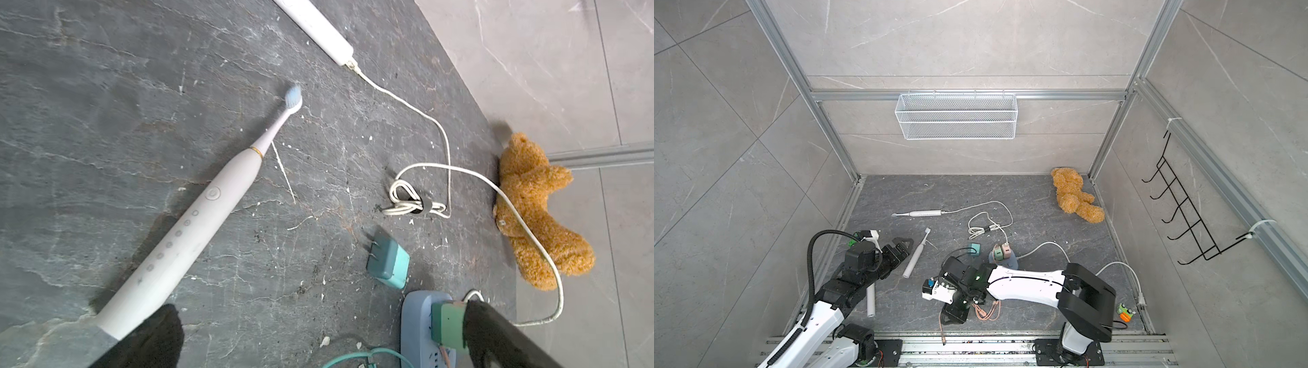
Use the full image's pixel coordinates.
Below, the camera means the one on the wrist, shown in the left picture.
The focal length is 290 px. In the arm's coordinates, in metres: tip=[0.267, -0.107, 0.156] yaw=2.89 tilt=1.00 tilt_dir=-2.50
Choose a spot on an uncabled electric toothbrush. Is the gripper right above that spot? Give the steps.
Uncabled electric toothbrush: pixel (197, 225)
Going straight down, the gripper lands at: (325, 324)
Offset right in the picture ≈ 0.004 m
Offset up in the picture ≈ 0.033 m
Picture right, in the arm's axes = (cos(yaw), sin(yaw)) = (cos(2.89), sin(2.89)) = (-0.969, 0.249)
Picture up, in the arm's axes = (-sin(yaw), cos(yaw)) = (-0.249, -0.969)
Move = offset right × picture right + offset up × picture up = 0.004 × (-0.969, 0.249) + 0.033 × (-0.249, -0.969) = (-0.012, -0.031) m
Goal = tip + move = (0.267, -0.107) + (-0.012, -0.031) = (0.255, -0.138) m
Distance to move = √((-0.012)² + (-0.031)²) = 0.033 m
Lined up (within 0.02 m)? 0.033 ≥ 0.02, so no
